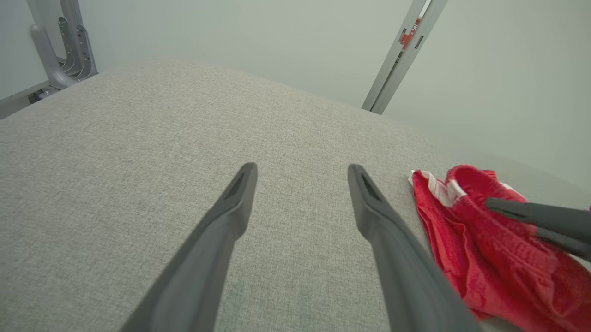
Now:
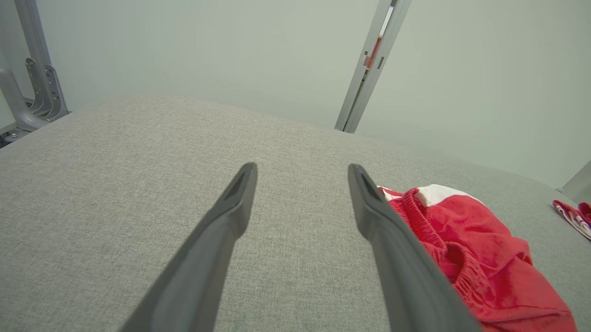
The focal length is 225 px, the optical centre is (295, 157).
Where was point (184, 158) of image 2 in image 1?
[217, 124]
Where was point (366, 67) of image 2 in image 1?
[403, 46]
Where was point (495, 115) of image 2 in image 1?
[536, 110]
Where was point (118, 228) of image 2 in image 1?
[154, 186]
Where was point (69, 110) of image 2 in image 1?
[98, 72]
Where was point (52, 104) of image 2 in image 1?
[83, 65]
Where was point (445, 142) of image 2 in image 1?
[477, 134]
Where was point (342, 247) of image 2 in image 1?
hidden
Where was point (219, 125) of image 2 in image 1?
[250, 95]
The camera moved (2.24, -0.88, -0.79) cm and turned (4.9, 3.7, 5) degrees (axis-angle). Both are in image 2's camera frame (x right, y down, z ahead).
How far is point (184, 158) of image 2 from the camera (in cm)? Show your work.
Same point in image 1: (217, 124)
Lens distortion: small
Without the rotation = (217, 124) rotated by (-4.9, -3.7, -5) degrees = (199, 151)
Parallax in x = 199 - 184 = 15 px
Pixels from centre = 199 - 295 = -96 px
Depth = (focal length · move right - pixels from centre · move ahead) / parallax = (225 · 2.24 - (-96) · (-0.79)) / 15 = (504 - 75.84) / 15 = 428.16 / 15 = 28.5 cm
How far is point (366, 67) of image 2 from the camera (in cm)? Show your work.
Same point in image 1: (403, 46)
Lens distortion: small
Without the rotation = (403, 46) rotated by (-4.9, -3.7, -5) degrees = (373, 64)
Parallax in x = 373 - 366 = 7 px, too small to triangulate
Depth by eye ≈ 68.5 cm
